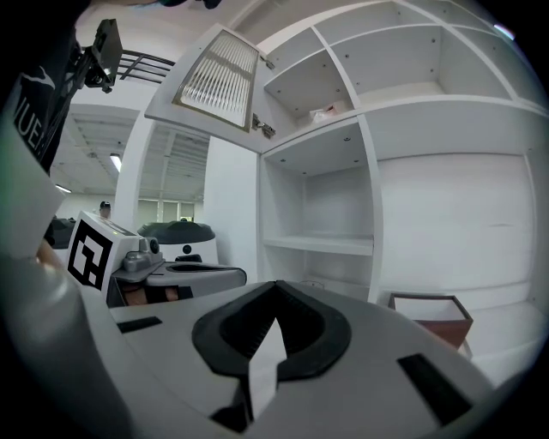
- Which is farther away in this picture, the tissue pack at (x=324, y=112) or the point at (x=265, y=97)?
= point at (x=265, y=97)
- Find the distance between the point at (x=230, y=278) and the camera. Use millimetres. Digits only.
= 131
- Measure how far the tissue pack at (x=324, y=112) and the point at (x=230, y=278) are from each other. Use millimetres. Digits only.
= 382
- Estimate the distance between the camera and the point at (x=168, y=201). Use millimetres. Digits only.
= 4524
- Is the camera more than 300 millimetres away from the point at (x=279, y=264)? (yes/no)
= Yes.
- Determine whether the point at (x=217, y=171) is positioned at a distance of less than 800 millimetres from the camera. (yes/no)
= No.
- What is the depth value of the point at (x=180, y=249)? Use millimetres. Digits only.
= 642
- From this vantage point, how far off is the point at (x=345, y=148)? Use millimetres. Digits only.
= 281
